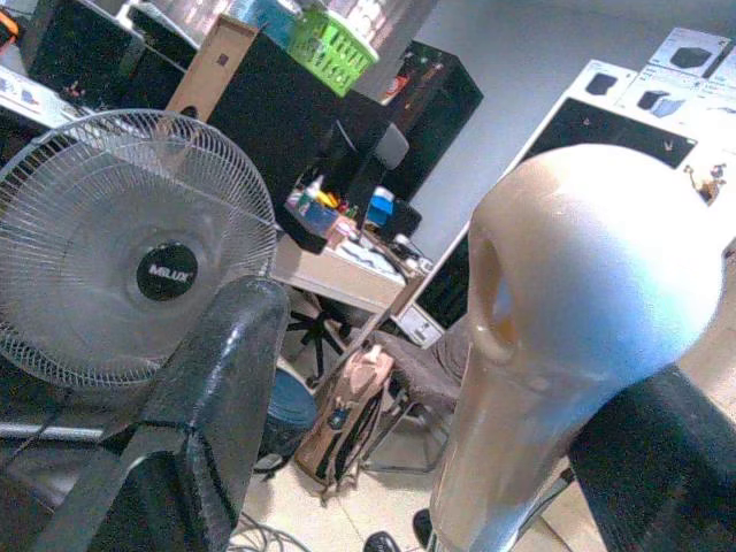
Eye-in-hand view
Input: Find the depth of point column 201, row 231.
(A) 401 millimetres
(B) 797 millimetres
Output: (B) 797 millimetres
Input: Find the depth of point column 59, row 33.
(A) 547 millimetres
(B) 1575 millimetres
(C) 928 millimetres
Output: (C) 928 millimetres
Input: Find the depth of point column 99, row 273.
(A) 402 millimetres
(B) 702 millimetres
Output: (B) 702 millimetres
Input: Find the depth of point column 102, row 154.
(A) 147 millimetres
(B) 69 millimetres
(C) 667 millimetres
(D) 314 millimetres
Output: (C) 667 millimetres
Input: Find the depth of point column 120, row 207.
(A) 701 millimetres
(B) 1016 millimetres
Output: (A) 701 millimetres
